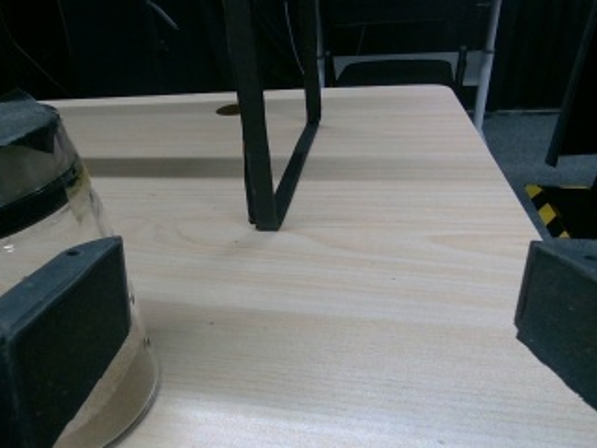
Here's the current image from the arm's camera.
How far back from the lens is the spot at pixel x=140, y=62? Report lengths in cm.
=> Looks like 165.6 cm.
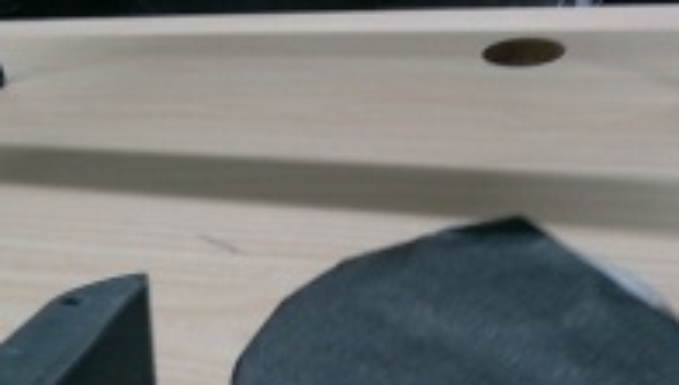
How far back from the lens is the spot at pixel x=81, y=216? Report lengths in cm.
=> Looks like 35.9 cm.
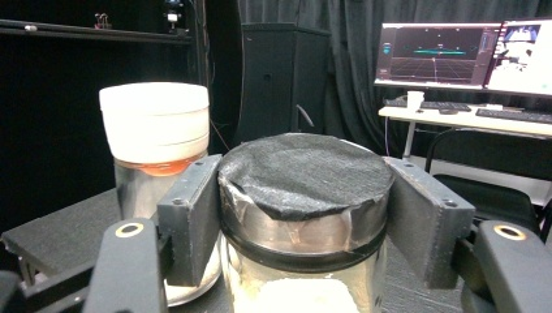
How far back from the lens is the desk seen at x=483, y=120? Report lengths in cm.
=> Looks like 130.6 cm.
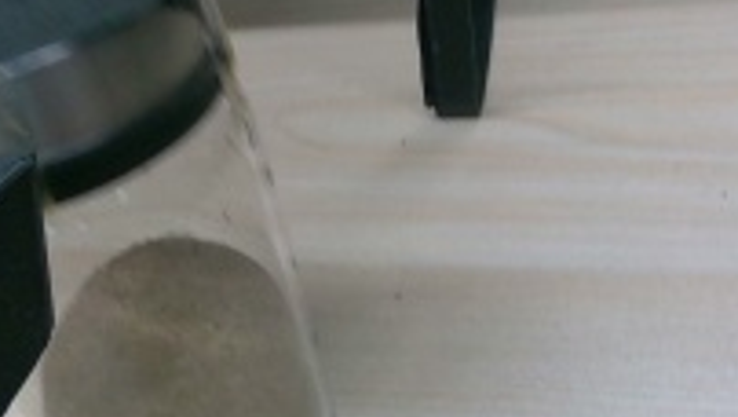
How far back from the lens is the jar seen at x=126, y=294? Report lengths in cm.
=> Looks like 11.4 cm.
